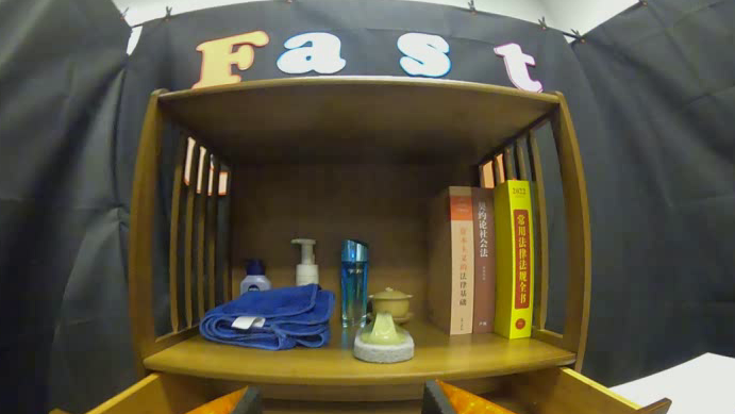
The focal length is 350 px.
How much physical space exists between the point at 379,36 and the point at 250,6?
0.647 m

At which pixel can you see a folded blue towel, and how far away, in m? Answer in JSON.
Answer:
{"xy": [271, 317], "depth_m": 0.485}

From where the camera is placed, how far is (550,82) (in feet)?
4.591

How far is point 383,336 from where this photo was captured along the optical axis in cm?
42.3

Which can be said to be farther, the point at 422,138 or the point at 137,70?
the point at 137,70

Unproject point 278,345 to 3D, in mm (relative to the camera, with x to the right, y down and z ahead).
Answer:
(-127, 227, 452)

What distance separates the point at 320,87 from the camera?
46.3 cm

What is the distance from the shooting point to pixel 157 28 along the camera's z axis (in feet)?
4.069

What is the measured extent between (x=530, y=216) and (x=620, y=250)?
1033 mm

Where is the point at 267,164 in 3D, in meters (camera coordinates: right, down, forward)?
(-0.227, -0.117, 0.778)

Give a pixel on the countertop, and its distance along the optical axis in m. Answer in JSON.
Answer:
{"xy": [282, 360], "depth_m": 0.407}

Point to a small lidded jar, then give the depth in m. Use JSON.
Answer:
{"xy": [391, 301], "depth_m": 0.660}

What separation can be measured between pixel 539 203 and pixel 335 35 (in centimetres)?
118.9

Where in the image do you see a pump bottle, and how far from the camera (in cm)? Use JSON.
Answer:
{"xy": [306, 263], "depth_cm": 72.4}

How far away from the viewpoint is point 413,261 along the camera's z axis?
777mm

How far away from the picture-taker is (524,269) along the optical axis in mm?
524

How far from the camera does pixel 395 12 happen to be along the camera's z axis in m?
1.411

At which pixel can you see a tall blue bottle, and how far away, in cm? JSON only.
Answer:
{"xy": [353, 283], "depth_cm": 70.3}

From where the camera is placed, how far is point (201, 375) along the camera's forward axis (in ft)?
1.123

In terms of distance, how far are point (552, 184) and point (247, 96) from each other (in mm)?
1181

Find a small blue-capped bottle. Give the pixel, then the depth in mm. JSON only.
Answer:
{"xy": [254, 277], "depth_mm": 696}

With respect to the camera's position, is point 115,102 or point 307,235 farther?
point 115,102

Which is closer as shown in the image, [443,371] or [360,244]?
[443,371]
